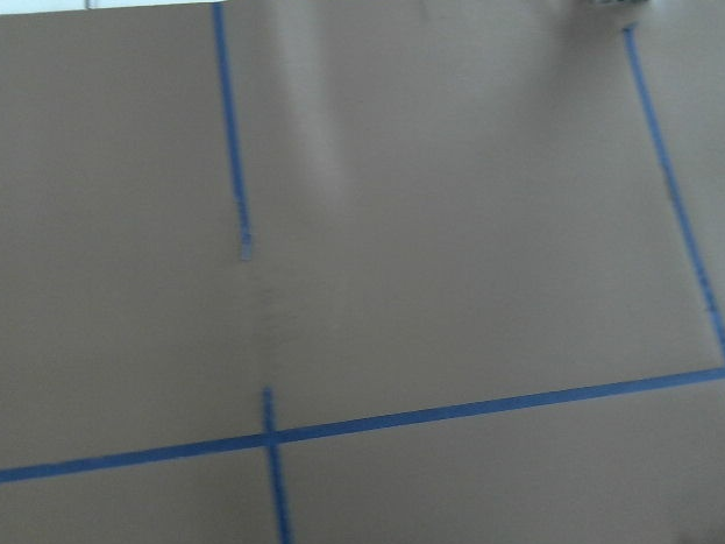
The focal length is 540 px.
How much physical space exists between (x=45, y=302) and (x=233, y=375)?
171 mm

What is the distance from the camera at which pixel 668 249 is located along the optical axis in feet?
1.565

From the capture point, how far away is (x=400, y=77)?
19.88 inches

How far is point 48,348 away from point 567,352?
0.435 m

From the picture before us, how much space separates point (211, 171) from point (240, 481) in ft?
0.860

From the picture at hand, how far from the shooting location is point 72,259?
1.515 ft

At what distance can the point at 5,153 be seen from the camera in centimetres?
47.8

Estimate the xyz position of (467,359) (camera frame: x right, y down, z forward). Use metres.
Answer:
(0.088, 0.074, 0.456)

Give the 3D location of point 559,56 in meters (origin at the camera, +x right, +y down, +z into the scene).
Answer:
(0.188, -0.205, 0.515)

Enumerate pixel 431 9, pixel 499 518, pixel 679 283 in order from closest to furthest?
pixel 499 518, pixel 679 283, pixel 431 9

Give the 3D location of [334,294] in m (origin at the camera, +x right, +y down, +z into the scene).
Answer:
(-0.024, 0.019, 0.462)

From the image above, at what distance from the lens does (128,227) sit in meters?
0.468

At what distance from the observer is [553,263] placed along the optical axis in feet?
1.554

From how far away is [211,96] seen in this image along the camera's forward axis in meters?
0.494

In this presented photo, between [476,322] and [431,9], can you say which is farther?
[431,9]

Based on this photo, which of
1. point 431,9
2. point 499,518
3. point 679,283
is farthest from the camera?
point 431,9

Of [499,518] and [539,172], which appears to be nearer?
[499,518]

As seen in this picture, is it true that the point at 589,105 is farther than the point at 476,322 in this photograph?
Yes

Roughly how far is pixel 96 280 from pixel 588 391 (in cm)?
42.6

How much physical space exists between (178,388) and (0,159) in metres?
0.261

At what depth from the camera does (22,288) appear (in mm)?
456

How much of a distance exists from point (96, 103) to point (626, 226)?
490 millimetres

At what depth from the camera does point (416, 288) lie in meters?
0.467
